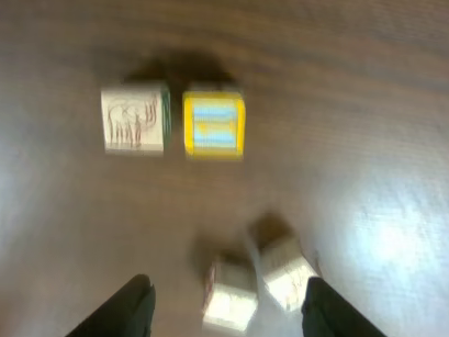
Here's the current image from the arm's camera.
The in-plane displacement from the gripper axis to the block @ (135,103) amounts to 2 inches left and 1 inch up.
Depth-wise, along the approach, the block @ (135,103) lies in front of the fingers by 4 inches.
